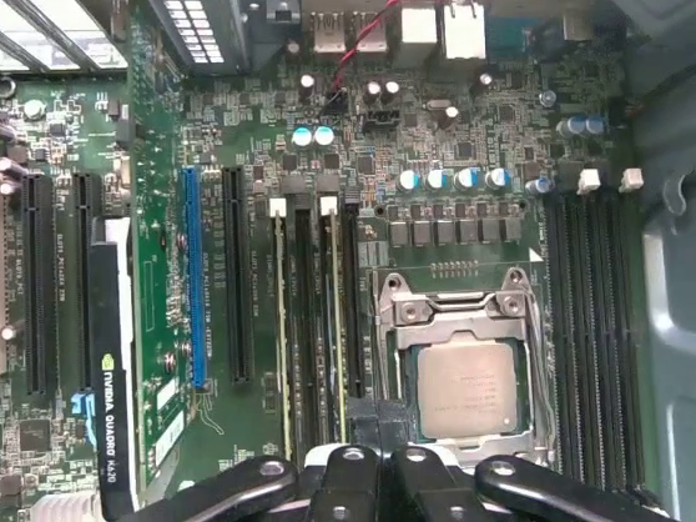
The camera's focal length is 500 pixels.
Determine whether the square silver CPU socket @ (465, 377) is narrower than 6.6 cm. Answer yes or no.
Yes.
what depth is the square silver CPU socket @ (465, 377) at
8.4 in.
